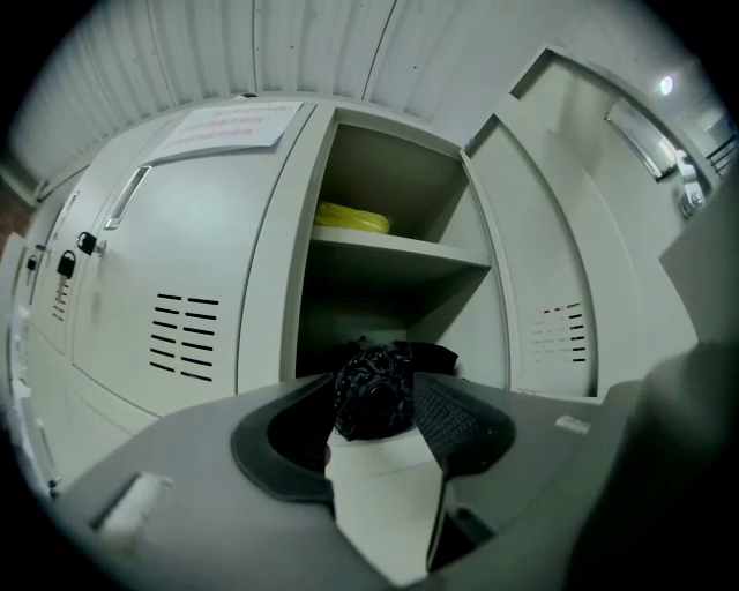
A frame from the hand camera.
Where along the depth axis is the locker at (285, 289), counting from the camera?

about 11.5 cm

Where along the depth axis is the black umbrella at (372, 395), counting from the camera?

about 11.3 cm

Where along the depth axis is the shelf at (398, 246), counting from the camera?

about 21.5 cm

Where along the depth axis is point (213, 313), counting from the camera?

about 9.7 cm

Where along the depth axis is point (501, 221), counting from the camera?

about 20.1 cm

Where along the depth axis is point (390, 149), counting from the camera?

about 26.2 cm

